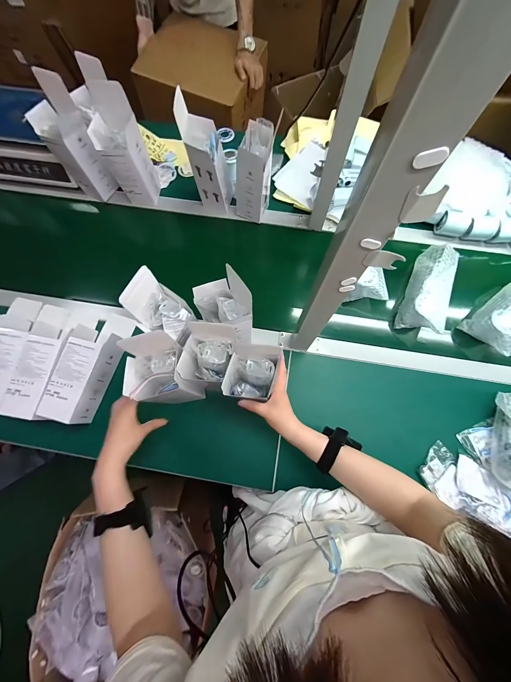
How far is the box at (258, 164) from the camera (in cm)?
59.9
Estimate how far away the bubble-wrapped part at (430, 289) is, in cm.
59.4
